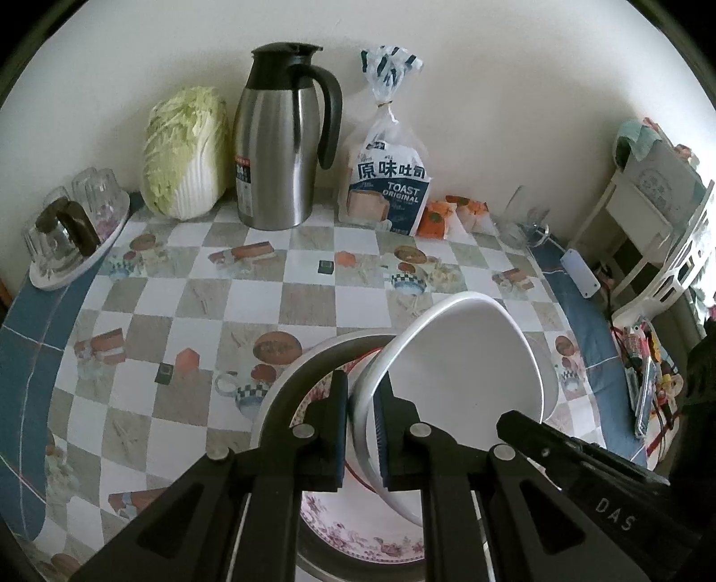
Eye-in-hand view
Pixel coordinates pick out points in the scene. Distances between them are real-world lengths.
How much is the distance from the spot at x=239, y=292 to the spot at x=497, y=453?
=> 0.323 m
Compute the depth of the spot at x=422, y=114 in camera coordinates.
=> 0.379 m
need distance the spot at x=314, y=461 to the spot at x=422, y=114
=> 0.502 m
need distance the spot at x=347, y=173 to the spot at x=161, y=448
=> 0.413 m
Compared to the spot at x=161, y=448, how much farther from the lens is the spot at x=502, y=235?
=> 0.313 m
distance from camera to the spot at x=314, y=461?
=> 0.070 m
